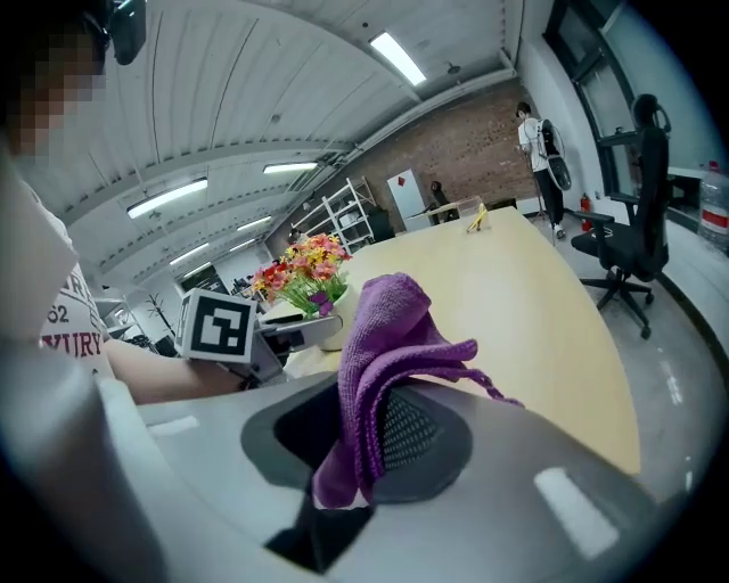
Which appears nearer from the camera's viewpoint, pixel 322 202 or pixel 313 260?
pixel 313 260

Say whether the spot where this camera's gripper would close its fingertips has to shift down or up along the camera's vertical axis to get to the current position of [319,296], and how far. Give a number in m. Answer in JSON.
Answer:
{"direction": "up", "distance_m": 0.041}

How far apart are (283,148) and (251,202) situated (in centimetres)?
211.3

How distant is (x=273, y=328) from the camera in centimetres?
18.8

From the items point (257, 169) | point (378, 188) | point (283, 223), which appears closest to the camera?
point (257, 169)

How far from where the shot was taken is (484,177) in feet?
8.418

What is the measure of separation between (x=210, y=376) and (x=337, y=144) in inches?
186.12

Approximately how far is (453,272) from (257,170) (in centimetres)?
438.3

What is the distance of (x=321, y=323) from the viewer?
222mm

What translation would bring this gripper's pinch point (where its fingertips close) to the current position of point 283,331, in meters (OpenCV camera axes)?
(-0.085, -0.002, 0.086)

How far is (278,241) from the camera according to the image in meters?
5.629

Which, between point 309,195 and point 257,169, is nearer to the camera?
point 257,169

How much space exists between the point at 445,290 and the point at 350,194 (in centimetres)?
486.9

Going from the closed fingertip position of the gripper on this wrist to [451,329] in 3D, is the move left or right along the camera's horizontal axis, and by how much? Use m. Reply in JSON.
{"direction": "right", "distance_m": 0.134}

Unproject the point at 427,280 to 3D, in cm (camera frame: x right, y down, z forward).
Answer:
(15.6, -1.9, 37.7)

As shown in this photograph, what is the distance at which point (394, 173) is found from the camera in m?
3.599

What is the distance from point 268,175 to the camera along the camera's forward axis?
3.461m

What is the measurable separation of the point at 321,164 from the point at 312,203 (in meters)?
1.429

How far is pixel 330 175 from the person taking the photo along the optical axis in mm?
4558

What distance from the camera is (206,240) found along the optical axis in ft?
14.015

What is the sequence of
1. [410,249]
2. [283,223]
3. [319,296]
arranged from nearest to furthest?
[319,296] → [410,249] → [283,223]

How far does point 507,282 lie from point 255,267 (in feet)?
21.644

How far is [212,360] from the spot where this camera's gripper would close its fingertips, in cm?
15.2

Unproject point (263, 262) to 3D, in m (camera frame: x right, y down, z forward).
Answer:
(-3.423, -0.950, 5.645)

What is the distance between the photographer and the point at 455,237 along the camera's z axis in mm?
570

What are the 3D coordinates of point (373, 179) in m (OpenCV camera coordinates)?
(0.346, -2.827, 3.980)

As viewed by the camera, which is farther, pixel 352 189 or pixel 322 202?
pixel 322 202
